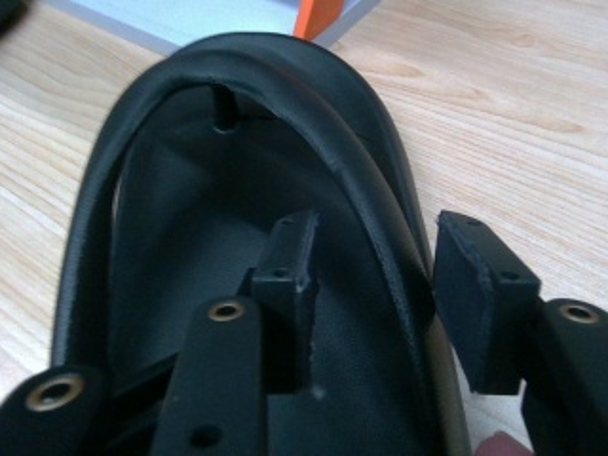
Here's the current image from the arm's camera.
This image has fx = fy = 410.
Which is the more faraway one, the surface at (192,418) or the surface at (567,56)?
the surface at (567,56)
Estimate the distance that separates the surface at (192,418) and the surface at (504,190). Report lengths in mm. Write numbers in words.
one hundred sixty-two millimetres
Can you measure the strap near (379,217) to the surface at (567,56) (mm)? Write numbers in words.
two hundred five millimetres
